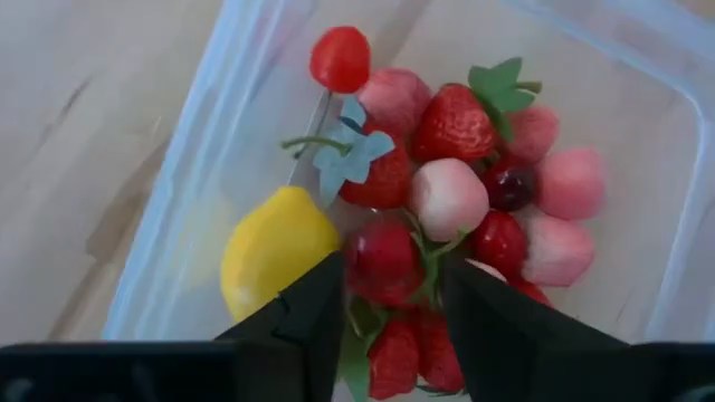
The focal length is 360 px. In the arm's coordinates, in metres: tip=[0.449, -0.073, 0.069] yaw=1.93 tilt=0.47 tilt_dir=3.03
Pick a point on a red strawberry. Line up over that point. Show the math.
Red strawberry: at (383, 260)
Going straight down, the gripper lands at: (378, 262)
Gap right in the picture ≈ 0.002 m
Gap up in the picture ≈ 0.000 m
Picture right, in the arm's axes = (cos(yaw), sin(yaw)) = (cos(1.93), sin(1.93)) = (-0.352, 0.936)
Picture up, in the arm's axes = (-sin(yaw), cos(yaw)) = (-0.936, -0.352)
Move = gap right × picture right + gap up × picture up = 0.002 × (-0.352, 0.936) + 0.000 × (-0.936, -0.352) = (-0.001, 0.002) m
Goal = tip + move = (0.449, -0.073) + (-0.001, 0.002) = (0.448, -0.071) m
Length of the move = √((-0.001)² + 0.002²) = 0.002 m
Lined up before the move (within 0.02 m)? 0.002 < 0.02, so yes
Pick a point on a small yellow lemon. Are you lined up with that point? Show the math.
Small yellow lemon: at (276, 249)
Going straight down, the gripper lands at: (378, 262)
Gap right in the picture ≈ -0.035 m
Gap up in the picture ≈ 0.004 m
Picture right, in the arm's axes = (cos(yaw), sin(yaw)) = (cos(1.93), sin(1.93)) = (-0.352, 0.936)
Picture up, in the arm's axes = (-sin(yaw), cos(yaw)) = (-0.936, -0.352)
Move = gap right × picture right + gap up × picture up = -0.035 × (-0.352, 0.936) + 0.004 × (-0.936, -0.352) = (0.009, -0.034) m
Goal = tip + move = (0.449, -0.073) + (0.009, -0.034) = (0.458, -0.107) m
Length of the move = √(0.009² + (-0.034)²) = 0.035 m
Lined up (within 0.02 m)? 0.035 ≥ 0.02, so no
